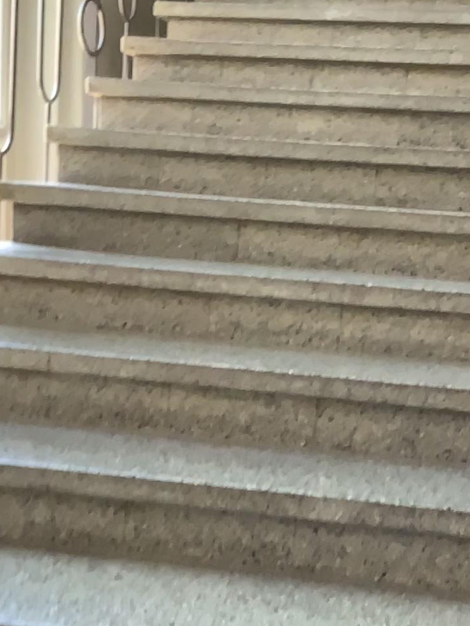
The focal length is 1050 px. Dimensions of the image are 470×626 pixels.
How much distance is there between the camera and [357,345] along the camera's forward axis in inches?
91.4

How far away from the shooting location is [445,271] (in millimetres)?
2510

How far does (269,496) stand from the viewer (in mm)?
1821

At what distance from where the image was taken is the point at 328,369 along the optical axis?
2113 mm

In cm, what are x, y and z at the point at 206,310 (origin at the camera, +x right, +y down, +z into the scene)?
(-7, 0, 240)

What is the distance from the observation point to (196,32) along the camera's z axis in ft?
12.6

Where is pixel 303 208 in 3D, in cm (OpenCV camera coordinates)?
(18, -27, 274)

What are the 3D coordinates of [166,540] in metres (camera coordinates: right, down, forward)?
(-0.12, 0.41, 1.85)

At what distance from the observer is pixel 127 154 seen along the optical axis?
315cm

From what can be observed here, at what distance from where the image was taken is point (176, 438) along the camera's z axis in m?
2.12

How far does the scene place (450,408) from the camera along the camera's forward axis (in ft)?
6.63

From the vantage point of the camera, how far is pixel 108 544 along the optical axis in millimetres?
1864
